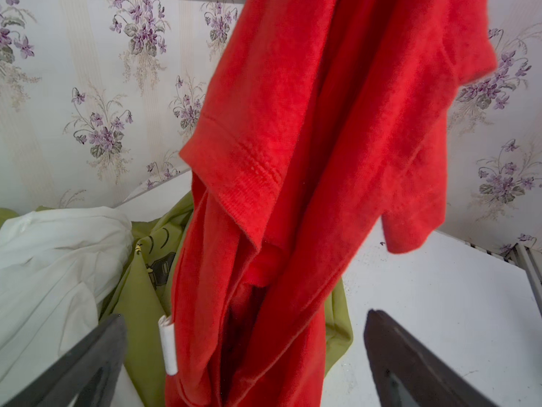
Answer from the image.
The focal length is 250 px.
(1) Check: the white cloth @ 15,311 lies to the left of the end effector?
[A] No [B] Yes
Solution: [B] Yes
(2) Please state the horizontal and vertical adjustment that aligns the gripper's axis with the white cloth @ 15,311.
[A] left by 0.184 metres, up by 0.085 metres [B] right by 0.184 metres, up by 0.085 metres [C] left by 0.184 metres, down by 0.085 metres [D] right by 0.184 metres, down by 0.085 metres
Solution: [C] left by 0.184 metres, down by 0.085 metres
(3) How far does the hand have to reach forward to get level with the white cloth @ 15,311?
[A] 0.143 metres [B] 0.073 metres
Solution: [B] 0.073 metres
